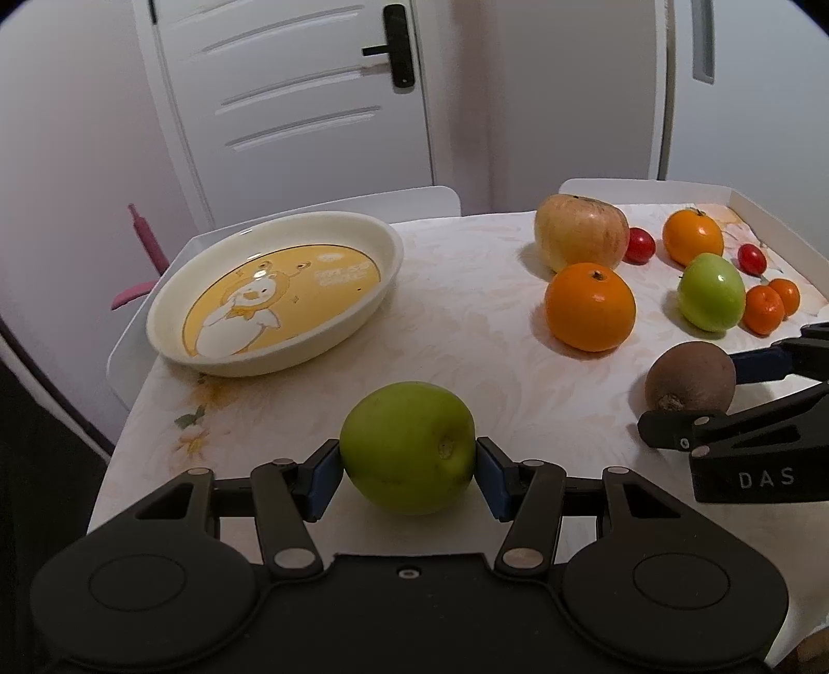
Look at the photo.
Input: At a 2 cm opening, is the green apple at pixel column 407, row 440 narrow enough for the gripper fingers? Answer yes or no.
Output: no
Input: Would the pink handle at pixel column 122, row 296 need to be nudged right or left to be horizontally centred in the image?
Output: right
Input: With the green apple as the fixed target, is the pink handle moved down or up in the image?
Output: down
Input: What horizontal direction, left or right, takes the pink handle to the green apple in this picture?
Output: right
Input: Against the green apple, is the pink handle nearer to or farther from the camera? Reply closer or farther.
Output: farther
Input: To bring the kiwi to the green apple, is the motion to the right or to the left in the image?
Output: left
